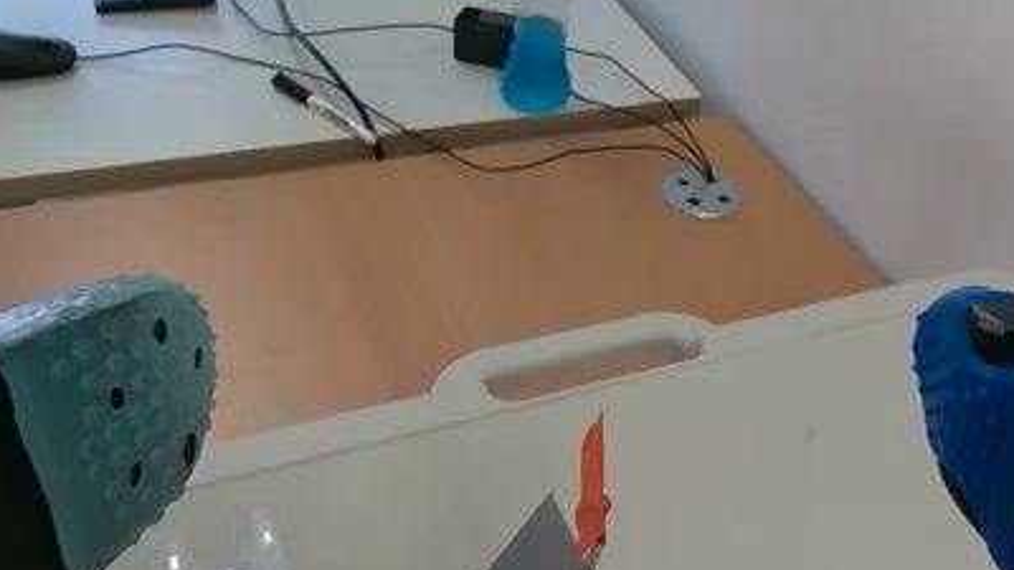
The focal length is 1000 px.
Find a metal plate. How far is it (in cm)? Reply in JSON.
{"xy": [711, 201], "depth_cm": 90.4}
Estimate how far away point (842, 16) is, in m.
0.848
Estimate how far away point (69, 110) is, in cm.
83.8
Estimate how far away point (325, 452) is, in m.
0.371
